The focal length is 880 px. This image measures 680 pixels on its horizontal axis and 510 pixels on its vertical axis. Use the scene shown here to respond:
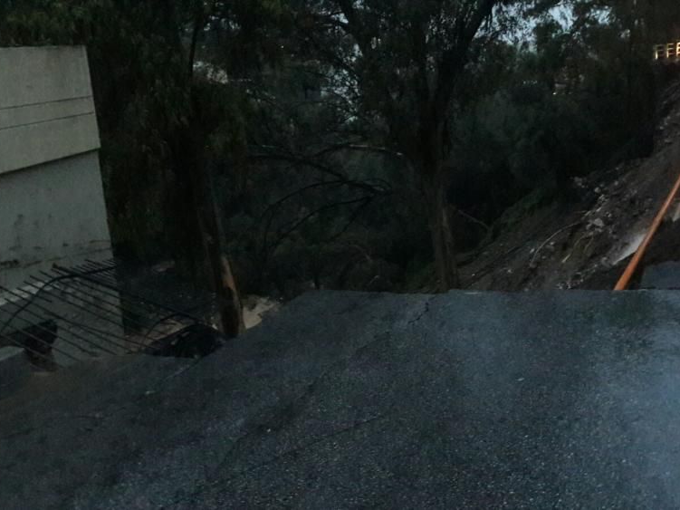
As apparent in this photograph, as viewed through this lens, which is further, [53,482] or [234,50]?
[234,50]

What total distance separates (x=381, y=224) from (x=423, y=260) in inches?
73.0

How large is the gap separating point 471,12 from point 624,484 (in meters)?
14.5

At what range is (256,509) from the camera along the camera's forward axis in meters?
3.11

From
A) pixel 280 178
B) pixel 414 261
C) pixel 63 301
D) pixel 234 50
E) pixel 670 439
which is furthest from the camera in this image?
pixel 414 261

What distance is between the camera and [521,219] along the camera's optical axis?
27.4 meters

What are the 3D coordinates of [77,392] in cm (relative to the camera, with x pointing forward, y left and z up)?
(463, 137, -72)

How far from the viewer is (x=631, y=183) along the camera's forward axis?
18384 millimetres

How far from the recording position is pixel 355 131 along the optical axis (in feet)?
65.3

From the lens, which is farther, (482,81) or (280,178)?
(280,178)

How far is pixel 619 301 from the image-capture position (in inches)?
193

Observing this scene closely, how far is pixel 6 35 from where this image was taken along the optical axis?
11.4 meters

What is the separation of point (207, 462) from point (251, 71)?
40.4 ft

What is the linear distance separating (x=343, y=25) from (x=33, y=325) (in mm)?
12276

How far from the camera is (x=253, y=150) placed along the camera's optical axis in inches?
744

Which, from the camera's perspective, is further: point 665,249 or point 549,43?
point 549,43

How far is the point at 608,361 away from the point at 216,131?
32.9 ft

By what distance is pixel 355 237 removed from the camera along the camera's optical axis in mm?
28826

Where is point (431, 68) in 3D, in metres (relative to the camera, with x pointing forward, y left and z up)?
(16.70, -1.74, 3.55)

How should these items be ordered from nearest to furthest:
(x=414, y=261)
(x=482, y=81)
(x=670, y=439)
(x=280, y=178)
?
(x=670, y=439)
(x=482, y=81)
(x=280, y=178)
(x=414, y=261)

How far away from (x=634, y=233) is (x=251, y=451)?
450 inches

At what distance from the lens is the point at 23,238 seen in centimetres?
646

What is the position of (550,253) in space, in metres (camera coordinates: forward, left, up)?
(16.91, -4.08, 0.04)
